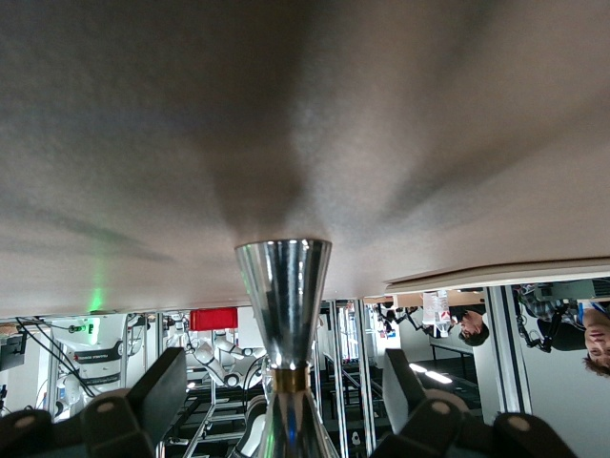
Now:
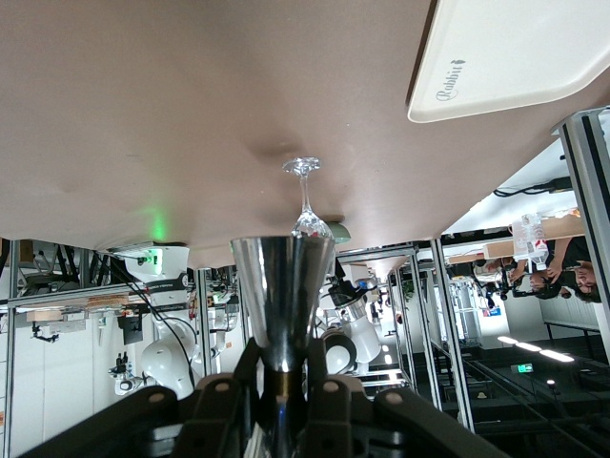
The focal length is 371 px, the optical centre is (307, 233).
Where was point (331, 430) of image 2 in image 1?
on the gripper
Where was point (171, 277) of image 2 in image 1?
[106, 346]
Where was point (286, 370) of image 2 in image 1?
moved
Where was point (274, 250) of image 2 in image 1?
moved
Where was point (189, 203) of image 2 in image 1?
[154, 304]
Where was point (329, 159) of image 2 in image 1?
hidden
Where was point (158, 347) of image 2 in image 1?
hidden
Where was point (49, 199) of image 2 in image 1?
[7, 313]
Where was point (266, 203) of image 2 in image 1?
[227, 300]
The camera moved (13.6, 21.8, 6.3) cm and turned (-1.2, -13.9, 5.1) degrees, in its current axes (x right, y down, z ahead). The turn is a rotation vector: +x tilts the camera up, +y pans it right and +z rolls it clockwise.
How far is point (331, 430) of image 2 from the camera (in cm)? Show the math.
Match in image 1: it moves with the camera, so can't triangulate
Depth ≈ 8.9 cm
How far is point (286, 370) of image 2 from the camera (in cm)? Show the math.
Match in image 1: it moved, so can't triangulate
Depth ≈ 13.2 cm
